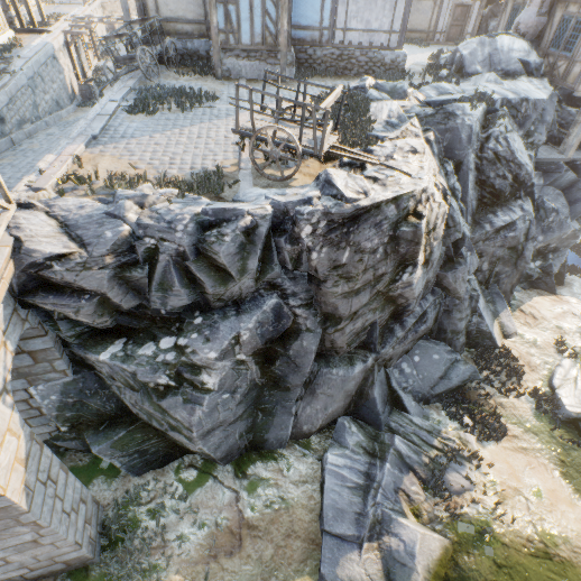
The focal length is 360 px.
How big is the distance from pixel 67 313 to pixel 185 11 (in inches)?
586

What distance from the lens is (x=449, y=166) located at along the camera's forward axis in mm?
10840

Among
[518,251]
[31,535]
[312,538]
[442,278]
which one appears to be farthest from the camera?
[518,251]

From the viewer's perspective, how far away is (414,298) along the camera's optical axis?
10.0 m

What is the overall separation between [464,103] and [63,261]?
13.4 meters

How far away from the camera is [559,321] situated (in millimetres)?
16450

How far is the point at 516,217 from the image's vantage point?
13.7m

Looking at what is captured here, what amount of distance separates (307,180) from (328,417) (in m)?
6.46

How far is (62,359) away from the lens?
7.72m

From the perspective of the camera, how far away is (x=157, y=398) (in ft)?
25.4

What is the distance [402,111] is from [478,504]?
38.6 feet

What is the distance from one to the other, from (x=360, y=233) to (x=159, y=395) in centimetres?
546

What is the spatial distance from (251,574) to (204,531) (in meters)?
1.43

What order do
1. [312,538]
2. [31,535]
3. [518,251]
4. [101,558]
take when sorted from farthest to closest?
[518,251] > [312,538] > [101,558] > [31,535]

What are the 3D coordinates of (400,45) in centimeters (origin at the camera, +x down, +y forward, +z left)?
(-1075, 1569, -486)

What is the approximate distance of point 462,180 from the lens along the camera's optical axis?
12.3m

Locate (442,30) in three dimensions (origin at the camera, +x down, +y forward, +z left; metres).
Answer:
(-17.39, 23.92, -10.19)

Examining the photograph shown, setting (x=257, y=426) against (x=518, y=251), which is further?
(x=518, y=251)

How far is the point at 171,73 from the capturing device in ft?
49.7

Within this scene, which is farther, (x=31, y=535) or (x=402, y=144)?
(x=402, y=144)

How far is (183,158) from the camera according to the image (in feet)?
29.0

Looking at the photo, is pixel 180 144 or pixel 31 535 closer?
pixel 31 535

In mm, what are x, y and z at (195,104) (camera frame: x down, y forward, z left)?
(-6132, 11922, 3120)
